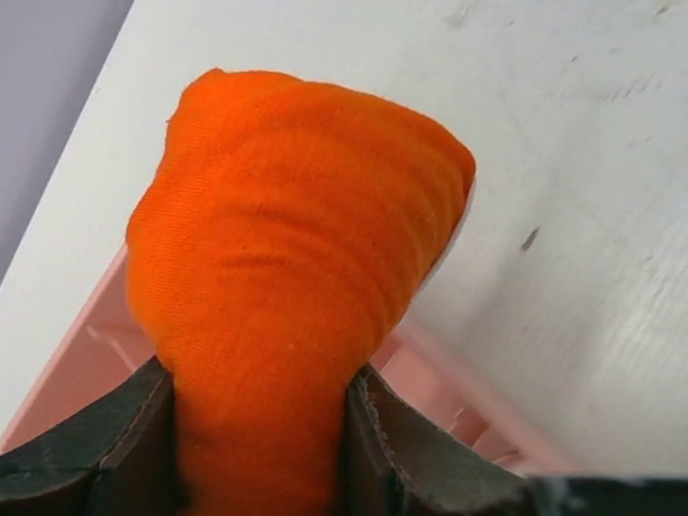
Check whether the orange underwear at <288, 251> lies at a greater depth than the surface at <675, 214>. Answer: No.
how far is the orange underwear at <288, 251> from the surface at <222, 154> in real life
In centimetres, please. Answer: The segment joining the surface at <222, 154> and the orange underwear at <288, 251> has a length of 2.1 cm.
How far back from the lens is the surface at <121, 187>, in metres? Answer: Relative to the camera, the surface at <121, 187> sits at a depth of 0.446 m.
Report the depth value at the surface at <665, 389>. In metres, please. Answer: From the viewpoint of this photo, the surface at <665, 389> is 0.272 m away.
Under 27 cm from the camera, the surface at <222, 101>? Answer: Yes.
